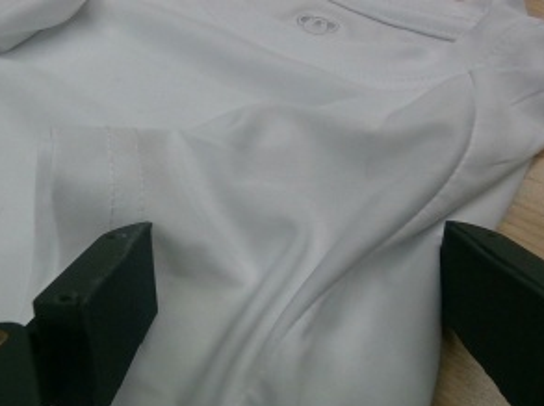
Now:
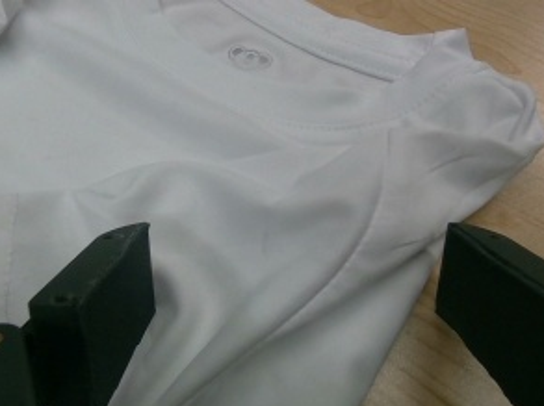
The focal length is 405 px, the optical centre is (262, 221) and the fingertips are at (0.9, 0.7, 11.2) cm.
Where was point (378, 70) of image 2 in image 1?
[440, 30]
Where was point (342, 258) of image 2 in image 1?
[448, 172]
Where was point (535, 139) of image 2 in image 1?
out of view
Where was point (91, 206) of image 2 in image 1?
[203, 137]
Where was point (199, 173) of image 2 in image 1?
[296, 112]
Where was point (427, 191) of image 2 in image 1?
[513, 120]
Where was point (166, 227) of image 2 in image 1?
[270, 158]
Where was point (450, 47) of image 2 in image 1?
[509, 6]
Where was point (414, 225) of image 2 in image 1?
[507, 146]
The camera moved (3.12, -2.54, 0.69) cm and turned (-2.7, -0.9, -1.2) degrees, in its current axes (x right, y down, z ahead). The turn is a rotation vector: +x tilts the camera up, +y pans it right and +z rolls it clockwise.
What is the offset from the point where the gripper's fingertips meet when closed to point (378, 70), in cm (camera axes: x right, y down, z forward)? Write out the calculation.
Match in image 1: (440, 30)
Lens distortion: small
Corrected for the turn = (440, 30) rotated by (2.7, 0.9, 1.2) degrees = (456, 9)
Disparity in x = 456 - 378 = 78 px
Pixels from centre = 456 - 262 = 194 px
Depth = (focal length · move right - pixels from centre · move ahead) / disparity = (405 · 3.12 - 194 · 0.69) / 78 = (1263.6 - 133.86) / 78 = 1129.74 / 78 = 14.5 cm
Right of the camera = (x - centre x) · depth / focal length = (378 - 262) · 14.5 / 405 = 4.2 cm
Down from the camera = (y - centre y) · depth / focal length = (70 - 221) · 14.5 / 405 = -5.4 cm
From the fingertips = (right, down, depth) - fingertips = (4.2, -5.4, 14.5) - (0.9, 0.7, 11.2) = (3.3, -6.1, 3.3) cm
Between the fingers? no
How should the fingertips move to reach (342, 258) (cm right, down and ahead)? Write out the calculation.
Match in image 1: (448, 172)
Lens distortion: small
Corrected for the turn = (448, 172) rotated by (2.7, 0.9, 1.2) degrees = (458, 156)
Disparity in x = 458 - 342 = 116 px
Pixels from centre = 458 - 262 = 196 px
Depth = (focal length · move right - pixels from centre · move ahead) / disparity = (405 · 3.12 - 196 · 0.69) / 116 = (1263.6 - 135.24) / 116 = 1128.36 / 116 = 9.7 cm
Right of the camera = (x - centre x) · depth / focal length = (342 - 262) · 9.7 / 405 = 1.9 cm
Down from the camera = (y - centre y) · depth / focal length = (258 - 221) · 9.7 / 405 = 0.9 cm
From the fingertips = (right, down, depth) - fingertips = (1.9, 0.9, 9.7) - (0.9, 0.7, 11.2) = (1.0, 0.2, -1.5) cm
Between the fingers? yes
